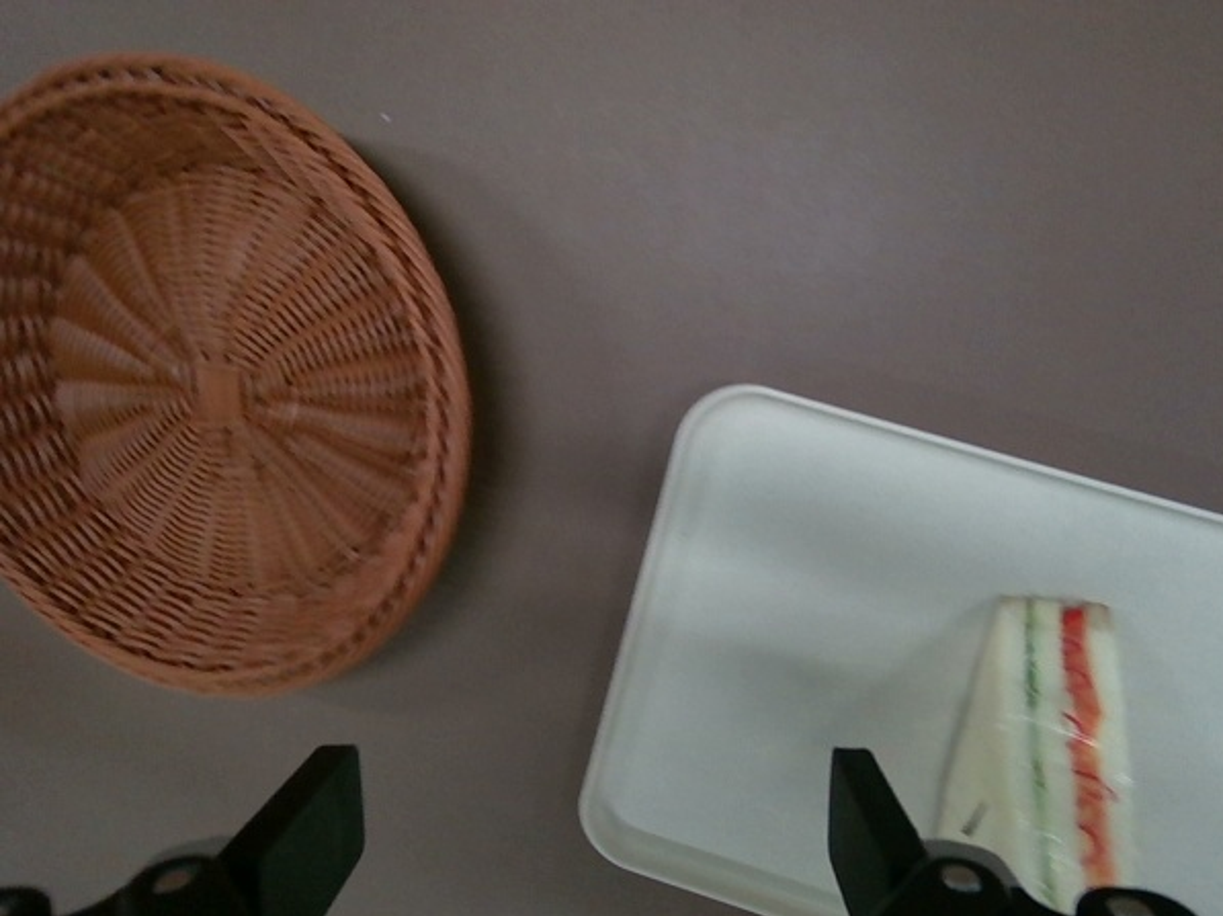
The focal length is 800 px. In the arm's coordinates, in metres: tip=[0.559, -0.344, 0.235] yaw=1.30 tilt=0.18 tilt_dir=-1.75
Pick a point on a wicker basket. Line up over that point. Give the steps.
Wicker basket: pixel (234, 390)
Going straight down, the gripper lands at: (716, 524)
Offset right in the image: about -0.246 m
Offset up in the image: about 0.066 m
Image right, in the arm's axes = (cos(yaw), sin(yaw)) = (cos(1.30), sin(1.30)) = (0.267, 0.964)
Image up, in the arm's axes = (-sin(yaw), cos(yaw)) = (-0.964, 0.267)
Move = offset right * image right + offset up * image up = -0.246 * (0.267, 0.964) + 0.066 * (-0.964, 0.267) = (-0.129, -0.220) m
New position = tip + move = (0.559, -0.344) + (-0.129, -0.220) = (0.430, -0.564) m
Length of the move = sqrt((-0.129)^2 + (-0.220)^2) = 0.255 m
Lined up to begin with (within 0.02 m)? 0.255 >= 0.02, so no
